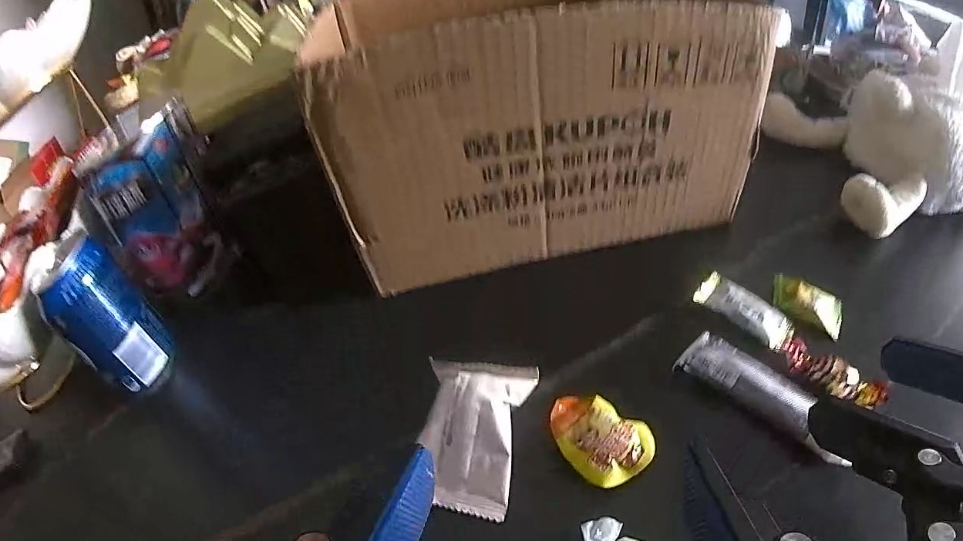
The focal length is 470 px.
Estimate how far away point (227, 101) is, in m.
0.280
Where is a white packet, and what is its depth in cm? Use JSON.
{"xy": [466, 435], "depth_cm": 20.0}
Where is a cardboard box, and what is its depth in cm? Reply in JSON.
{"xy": [492, 118], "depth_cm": 19.7}
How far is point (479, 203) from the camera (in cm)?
23.6
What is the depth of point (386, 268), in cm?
25.4
